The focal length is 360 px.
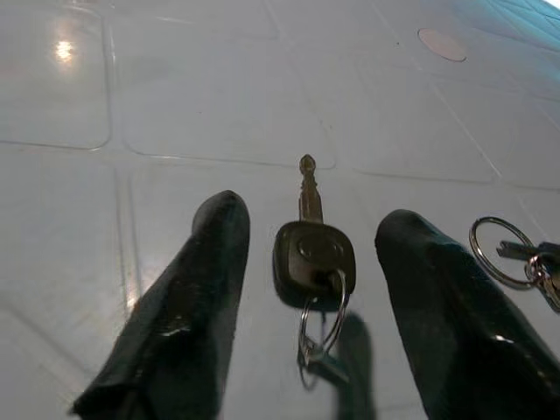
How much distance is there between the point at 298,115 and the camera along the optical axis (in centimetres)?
18.9

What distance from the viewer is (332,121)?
195 millimetres

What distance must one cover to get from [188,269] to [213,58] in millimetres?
162

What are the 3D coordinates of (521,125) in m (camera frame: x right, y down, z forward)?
(0.180, -0.061, 0.262)

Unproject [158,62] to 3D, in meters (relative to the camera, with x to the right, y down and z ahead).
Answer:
(-0.062, -0.075, 0.181)

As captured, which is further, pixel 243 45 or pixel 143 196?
pixel 243 45

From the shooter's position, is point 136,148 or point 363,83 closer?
point 136,148

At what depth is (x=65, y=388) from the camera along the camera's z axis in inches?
3.78

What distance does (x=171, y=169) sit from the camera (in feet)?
0.480

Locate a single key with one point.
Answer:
(311,250)

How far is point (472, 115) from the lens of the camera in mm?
248

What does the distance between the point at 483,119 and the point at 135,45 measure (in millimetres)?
230

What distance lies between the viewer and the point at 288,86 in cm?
20.2

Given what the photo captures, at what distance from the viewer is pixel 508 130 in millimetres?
252

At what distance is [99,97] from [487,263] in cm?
19.4

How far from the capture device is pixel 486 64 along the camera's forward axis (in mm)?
310

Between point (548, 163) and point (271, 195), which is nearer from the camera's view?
point (271, 195)

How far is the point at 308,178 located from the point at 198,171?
5.0 centimetres
